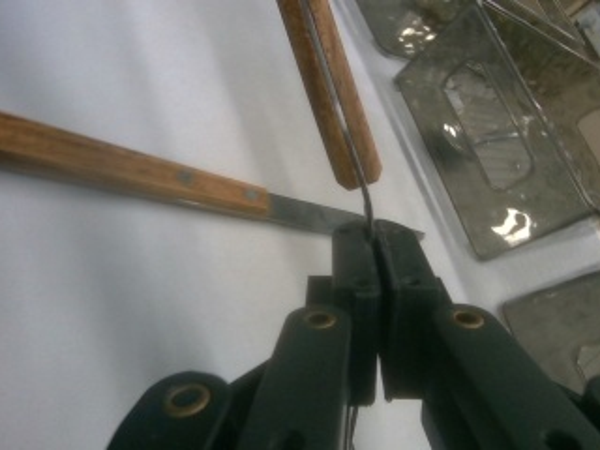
In camera coordinates, the spot at <315, 23> has a depth of 9.7 cm.
In camera coordinates, the spot at <353, 257> has a depth of 9.0 cm.
In camera coordinates, the spot at <462, 225> has a depth of 26.0 cm.
In camera coordinates, the spot at <460, 160> has a depth of 25.7 cm.
In camera coordinates, the spot at <104, 70> has a depth of 17.0 cm.
In camera coordinates, the spot at <402, 417> has a depth of 17.6 cm.
